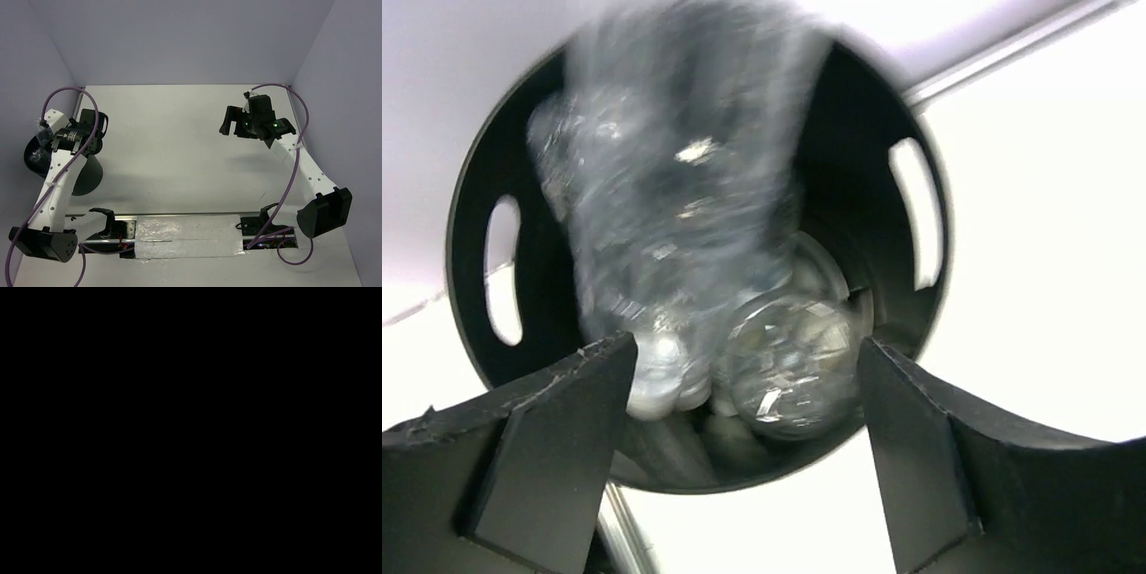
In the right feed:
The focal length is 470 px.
Tell me if pixel column 1030, row 247 is nearer to the camera than 20 centimetres. Return a boolean.
Answer: False
What's the distance from my viewpoint to pixel column 995, row 337? Give it in centimetres. Use a full sentence.
Answer: The image puts pixel column 995, row 337 at a depth of 40 centimetres.
Of the two, pixel column 778, row 548 and pixel column 975, row 493, which is closest to the camera? Use a full sentence.
Answer: Of the two, pixel column 778, row 548 and pixel column 975, row 493, the one nearest the camera is pixel column 975, row 493.
Next, the distance between pixel column 1030, row 247 and pixel column 975, row 493. Give it in centimetres. Use a full sentence.
Answer: Taking depth into account, pixel column 1030, row 247 and pixel column 975, row 493 are 41 centimetres apart.
